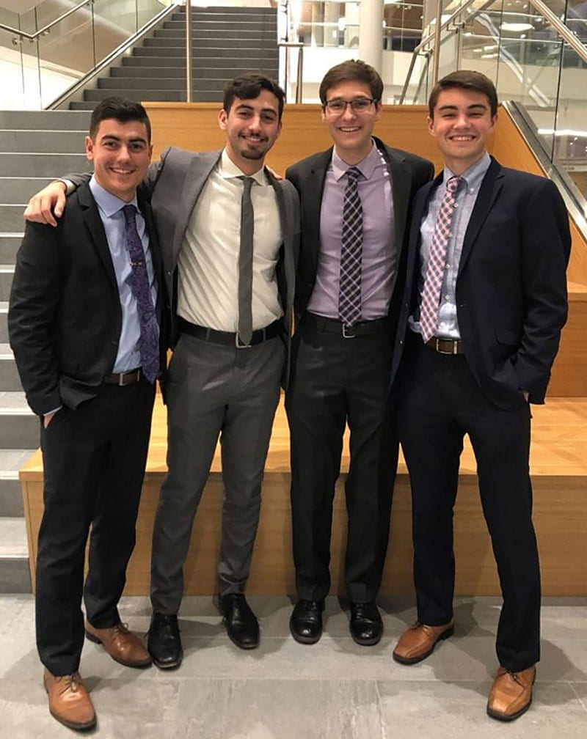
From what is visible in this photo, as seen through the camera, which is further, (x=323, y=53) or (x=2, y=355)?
(x=323, y=53)

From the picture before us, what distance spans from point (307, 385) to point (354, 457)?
29 cm

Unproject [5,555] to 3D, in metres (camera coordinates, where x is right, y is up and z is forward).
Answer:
(-1.03, -0.66, 2.54)

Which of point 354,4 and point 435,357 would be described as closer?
point 435,357

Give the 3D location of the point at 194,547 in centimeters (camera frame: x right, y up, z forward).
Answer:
(-35, -63, 254)

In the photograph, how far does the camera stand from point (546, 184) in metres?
1.83

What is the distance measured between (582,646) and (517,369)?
1.06 metres

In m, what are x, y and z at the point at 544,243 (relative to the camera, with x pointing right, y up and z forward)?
(0.64, 0.32, 1.82)

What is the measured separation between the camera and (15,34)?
602cm

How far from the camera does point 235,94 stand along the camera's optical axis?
2.01 meters

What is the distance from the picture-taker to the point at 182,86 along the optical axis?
679cm

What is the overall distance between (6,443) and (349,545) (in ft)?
5.02

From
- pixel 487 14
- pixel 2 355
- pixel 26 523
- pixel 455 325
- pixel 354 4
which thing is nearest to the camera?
pixel 455 325

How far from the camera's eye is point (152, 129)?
427 centimetres

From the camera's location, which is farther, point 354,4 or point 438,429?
point 354,4

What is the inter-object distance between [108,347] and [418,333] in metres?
0.88

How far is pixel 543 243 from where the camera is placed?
5.97ft

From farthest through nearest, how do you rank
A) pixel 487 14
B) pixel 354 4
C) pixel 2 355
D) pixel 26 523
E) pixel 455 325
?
pixel 354 4 → pixel 487 14 → pixel 2 355 → pixel 26 523 → pixel 455 325

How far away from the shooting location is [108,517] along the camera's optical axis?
2090 millimetres

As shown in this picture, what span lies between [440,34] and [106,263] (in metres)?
4.07

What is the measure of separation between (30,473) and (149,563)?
0.53 m

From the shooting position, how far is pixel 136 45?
25.7 ft

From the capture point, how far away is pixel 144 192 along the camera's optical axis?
2084 mm
